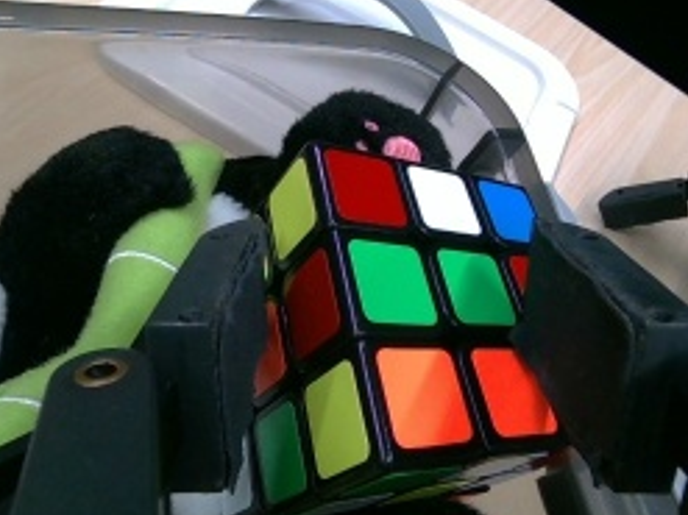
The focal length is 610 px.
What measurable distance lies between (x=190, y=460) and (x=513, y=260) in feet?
0.23

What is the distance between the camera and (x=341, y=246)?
0.09 meters

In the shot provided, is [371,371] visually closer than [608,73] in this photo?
Yes

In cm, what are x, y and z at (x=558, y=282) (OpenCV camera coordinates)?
(3.1, 0.4, 8.7)

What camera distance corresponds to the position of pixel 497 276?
4.23 inches

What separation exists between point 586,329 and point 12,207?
0.13 metres

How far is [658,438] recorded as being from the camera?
0.07 meters

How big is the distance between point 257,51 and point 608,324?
0.355 ft

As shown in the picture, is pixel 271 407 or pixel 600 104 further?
pixel 600 104

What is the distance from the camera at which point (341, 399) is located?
87 mm

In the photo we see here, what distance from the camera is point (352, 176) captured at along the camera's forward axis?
0.337 ft

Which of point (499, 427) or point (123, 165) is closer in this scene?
point (499, 427)

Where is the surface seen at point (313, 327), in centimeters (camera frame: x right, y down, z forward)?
(-0.5, 1.1, 9.5)

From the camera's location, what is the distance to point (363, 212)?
0.327ft

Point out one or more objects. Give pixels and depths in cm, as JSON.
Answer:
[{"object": "scrambled puzzle cube", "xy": [388, 324], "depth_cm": 9.1}]

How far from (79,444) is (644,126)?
15.14 inches

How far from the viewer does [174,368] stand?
7.2 cm

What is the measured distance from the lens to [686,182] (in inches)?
11.58
